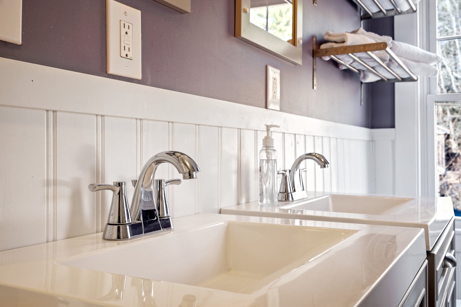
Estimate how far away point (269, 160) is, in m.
1.11
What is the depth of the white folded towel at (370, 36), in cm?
170.9
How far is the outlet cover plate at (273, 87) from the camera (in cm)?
131.8
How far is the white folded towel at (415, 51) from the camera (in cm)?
182.2
